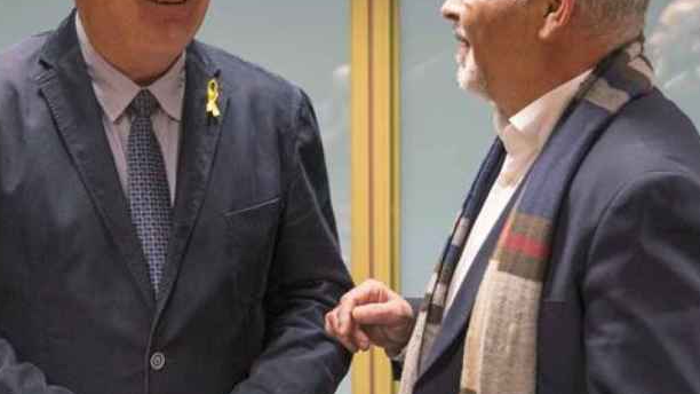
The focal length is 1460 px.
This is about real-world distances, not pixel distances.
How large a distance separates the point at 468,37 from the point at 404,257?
7.92ft

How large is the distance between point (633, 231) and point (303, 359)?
0.83 metres

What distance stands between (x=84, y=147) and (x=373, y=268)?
214cm

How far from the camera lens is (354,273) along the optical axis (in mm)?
4317

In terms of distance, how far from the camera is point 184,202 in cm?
227

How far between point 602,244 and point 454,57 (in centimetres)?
269

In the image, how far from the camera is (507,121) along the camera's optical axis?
6.63ft

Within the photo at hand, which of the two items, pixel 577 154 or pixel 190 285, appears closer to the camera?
pixel 577 154

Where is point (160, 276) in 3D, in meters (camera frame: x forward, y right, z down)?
(2.26, -0.29, 0.12)

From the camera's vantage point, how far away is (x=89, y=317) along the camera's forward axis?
7.29 feet

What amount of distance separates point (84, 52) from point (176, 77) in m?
0.15

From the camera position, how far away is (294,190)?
94.6 inches

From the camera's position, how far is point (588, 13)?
186cm

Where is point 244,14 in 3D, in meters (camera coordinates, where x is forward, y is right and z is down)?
(4.39, -0.32, -0.55)

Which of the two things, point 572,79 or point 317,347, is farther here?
point 317,347

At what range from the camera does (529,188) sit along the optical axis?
1815 mm

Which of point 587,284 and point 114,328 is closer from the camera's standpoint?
point 587,284

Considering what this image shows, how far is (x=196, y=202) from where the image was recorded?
7.48ft

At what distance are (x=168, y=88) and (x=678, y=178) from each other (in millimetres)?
967

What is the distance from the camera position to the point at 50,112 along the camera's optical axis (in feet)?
7.43

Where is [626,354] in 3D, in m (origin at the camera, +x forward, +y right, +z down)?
(1.64, 0.31, 0.18)
